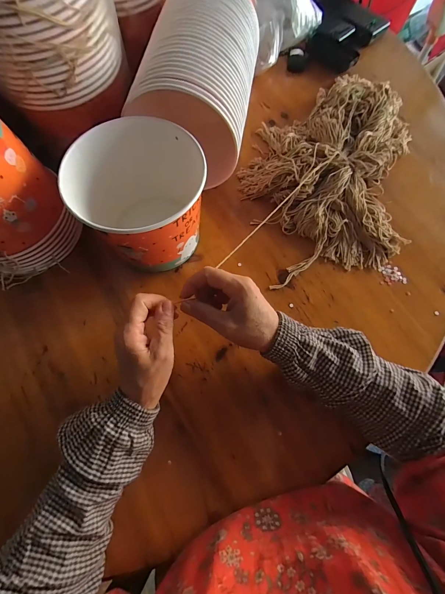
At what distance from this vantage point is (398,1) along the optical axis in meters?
1.060

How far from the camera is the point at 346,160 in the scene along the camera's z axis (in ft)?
1.435

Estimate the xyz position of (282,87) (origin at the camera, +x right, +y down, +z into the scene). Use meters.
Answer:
(0.123, -0.429, 0.560)

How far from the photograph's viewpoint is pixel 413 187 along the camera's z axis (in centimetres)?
47.1

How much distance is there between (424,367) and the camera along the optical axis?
37.4 centimetres

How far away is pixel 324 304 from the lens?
40.0 cm

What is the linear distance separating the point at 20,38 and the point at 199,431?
46.4cm

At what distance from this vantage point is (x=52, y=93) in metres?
0.323

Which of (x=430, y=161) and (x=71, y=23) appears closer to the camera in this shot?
(x=71, y=23)

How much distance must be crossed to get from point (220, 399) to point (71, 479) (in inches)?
6.93

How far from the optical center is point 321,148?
43.1cm

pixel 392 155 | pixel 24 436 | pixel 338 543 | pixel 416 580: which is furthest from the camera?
pixel 392 155

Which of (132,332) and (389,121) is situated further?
(389,121)

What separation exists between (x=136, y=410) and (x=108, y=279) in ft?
0.689

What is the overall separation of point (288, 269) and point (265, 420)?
214 mm

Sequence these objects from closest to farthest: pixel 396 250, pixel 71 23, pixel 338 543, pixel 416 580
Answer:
pixel 416 580, pixel 338 543, pixel 71 23, pixel 396 250

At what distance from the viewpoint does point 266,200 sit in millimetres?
451

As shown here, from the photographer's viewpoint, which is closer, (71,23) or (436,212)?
(71,23)

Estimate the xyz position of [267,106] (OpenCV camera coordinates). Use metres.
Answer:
(0.087, -0.368, 0.530)

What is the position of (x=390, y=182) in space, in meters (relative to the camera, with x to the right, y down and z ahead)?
(0.292, -0.198, 0.474)

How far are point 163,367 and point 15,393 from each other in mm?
230

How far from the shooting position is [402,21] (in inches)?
42.68

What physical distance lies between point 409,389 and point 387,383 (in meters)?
0.025
